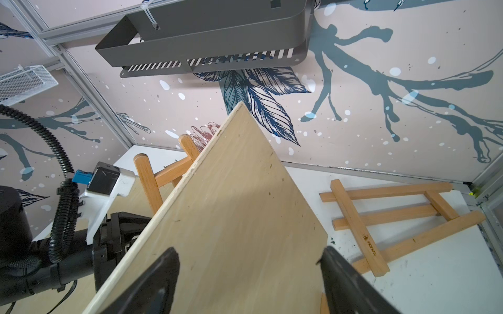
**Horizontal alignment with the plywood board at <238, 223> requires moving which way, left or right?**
left

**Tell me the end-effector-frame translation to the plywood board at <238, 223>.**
1.3cm left, 4.7cm down, 6.6cm forward

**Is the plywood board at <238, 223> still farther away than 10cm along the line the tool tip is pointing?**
no

